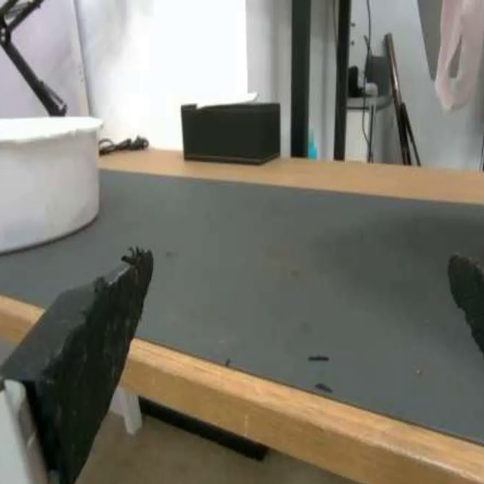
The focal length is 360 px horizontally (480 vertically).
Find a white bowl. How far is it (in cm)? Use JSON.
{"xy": [9, 183], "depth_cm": 35.6}
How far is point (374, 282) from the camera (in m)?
0.338
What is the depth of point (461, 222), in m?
0.467
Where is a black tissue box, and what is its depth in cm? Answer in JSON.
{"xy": [241, 133], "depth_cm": 77.1}
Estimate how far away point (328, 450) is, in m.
0.209
